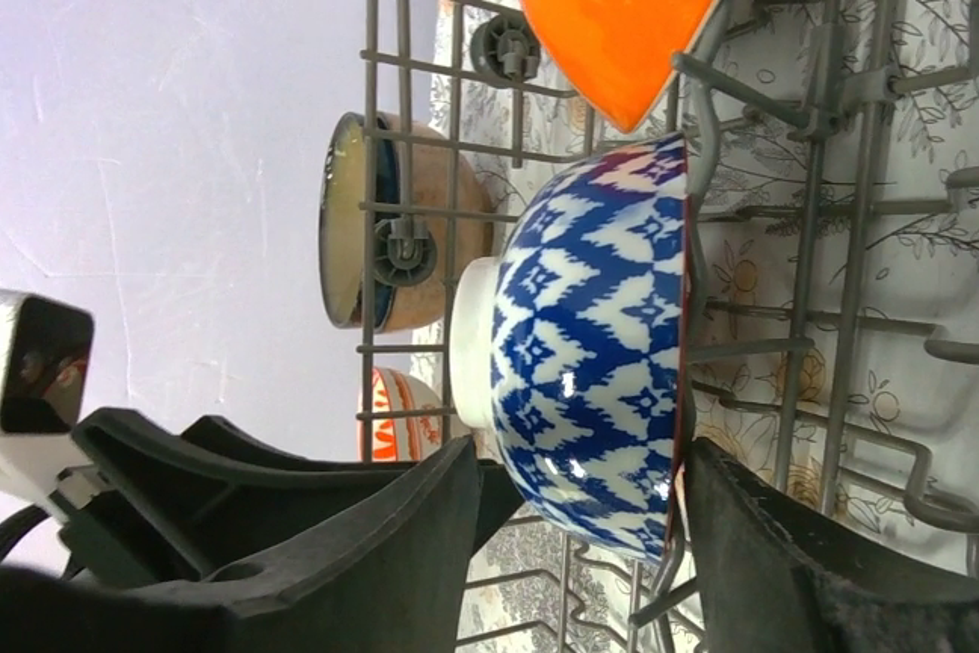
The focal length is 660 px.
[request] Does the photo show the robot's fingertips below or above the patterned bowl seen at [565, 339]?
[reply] Below.
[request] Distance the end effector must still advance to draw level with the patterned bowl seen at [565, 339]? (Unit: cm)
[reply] Approximately 0.9 centimetres.
